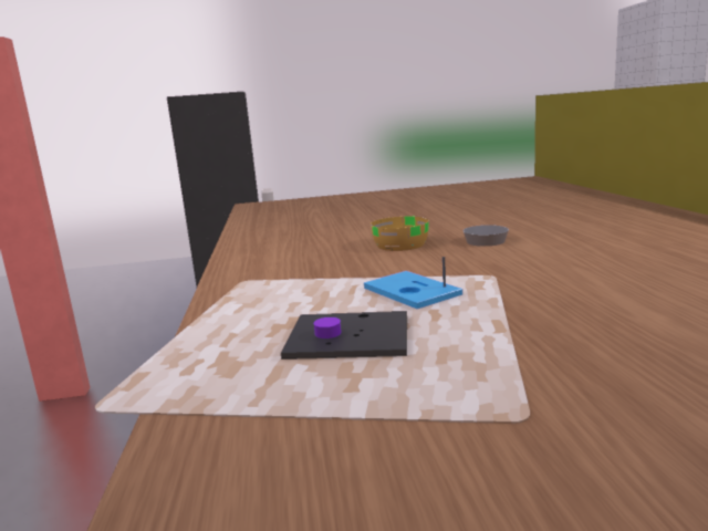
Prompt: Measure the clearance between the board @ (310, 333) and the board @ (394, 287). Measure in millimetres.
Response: 29

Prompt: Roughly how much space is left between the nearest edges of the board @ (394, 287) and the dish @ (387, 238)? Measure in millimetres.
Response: 170

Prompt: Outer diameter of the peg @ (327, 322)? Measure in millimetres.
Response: 32

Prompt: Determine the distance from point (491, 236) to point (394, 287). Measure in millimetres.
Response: 317

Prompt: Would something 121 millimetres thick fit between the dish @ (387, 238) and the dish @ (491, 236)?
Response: no

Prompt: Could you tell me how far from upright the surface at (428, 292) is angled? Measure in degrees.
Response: 90

